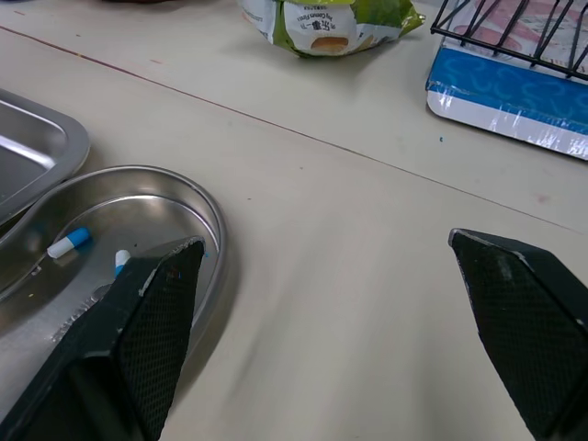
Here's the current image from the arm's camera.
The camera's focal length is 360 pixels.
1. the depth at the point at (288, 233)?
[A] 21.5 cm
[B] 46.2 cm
[A] 21.5 cm
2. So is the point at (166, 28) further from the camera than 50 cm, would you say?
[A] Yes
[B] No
[B] No
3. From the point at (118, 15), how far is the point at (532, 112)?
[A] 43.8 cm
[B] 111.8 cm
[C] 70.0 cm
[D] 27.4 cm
[A] 43.8 cm
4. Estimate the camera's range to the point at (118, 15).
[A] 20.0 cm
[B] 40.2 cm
[B] 40.2 cm
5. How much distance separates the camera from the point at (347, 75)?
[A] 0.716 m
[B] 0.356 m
[B] 0.356 m
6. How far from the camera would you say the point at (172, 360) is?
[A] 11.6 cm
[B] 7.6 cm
[B] 7.6 cm
